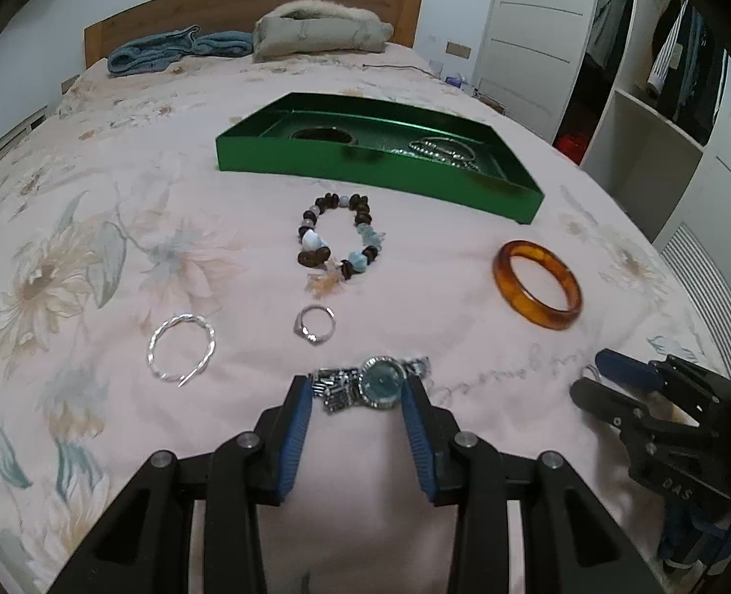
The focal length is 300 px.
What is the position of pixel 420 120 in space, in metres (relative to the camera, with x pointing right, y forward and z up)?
(0.081, 0.373, 0.255)

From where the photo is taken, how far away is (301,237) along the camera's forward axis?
0.593 feet

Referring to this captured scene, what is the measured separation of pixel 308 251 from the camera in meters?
0.170

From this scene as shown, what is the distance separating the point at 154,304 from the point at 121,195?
157 millimetres

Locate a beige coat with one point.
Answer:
[322,32]

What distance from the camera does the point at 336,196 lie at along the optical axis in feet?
0.667

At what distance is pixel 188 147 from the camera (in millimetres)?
262

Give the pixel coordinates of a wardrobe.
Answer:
[653, 98]

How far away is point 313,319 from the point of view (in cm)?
14.6

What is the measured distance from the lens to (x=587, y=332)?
0.551 ft

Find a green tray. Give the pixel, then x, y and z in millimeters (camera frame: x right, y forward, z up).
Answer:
(376, 169), at (9, 229, 104)

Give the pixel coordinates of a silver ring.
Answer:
[315, 323]

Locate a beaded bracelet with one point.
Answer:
(339, 237)

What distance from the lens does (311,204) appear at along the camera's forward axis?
20.8cm

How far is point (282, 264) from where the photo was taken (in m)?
0.166

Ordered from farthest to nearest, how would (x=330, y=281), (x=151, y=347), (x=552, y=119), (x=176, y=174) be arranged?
(x=552, y=119), (x=176, y=174), (x=330, y=281), (x=151, y=347)

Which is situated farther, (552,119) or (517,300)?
(552,119)

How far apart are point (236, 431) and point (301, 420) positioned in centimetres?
3.3

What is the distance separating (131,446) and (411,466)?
12.2cm

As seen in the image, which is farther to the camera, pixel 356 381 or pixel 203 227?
pixel 203 227

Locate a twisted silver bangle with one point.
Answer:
(182,349)

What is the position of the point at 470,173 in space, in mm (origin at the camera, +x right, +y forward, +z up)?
(87, 220, 102)

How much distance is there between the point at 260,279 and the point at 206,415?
0.079 m
